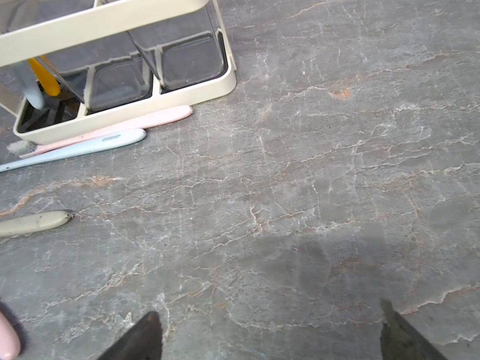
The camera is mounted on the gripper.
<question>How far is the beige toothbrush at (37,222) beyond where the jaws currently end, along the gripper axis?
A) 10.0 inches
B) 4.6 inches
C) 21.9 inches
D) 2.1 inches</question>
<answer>B)</answer>
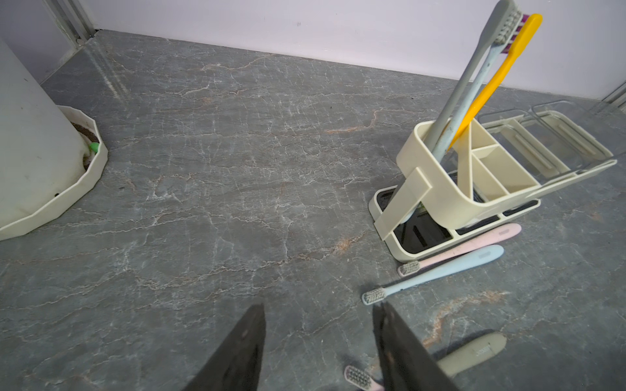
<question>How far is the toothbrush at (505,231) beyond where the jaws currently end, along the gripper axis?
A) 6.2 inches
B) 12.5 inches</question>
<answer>A)</answer>
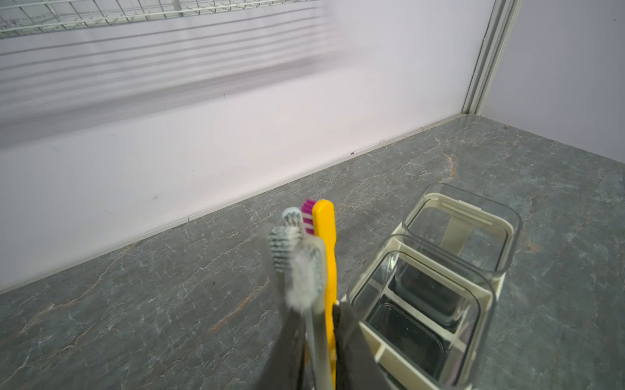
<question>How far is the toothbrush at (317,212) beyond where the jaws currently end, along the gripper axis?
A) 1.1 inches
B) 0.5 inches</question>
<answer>A)</answer>
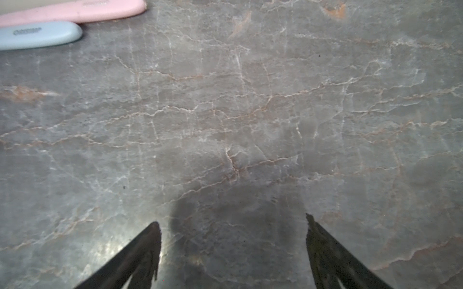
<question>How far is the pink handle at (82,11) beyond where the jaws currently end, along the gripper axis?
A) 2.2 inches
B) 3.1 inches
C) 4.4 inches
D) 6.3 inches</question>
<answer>B)</answer>
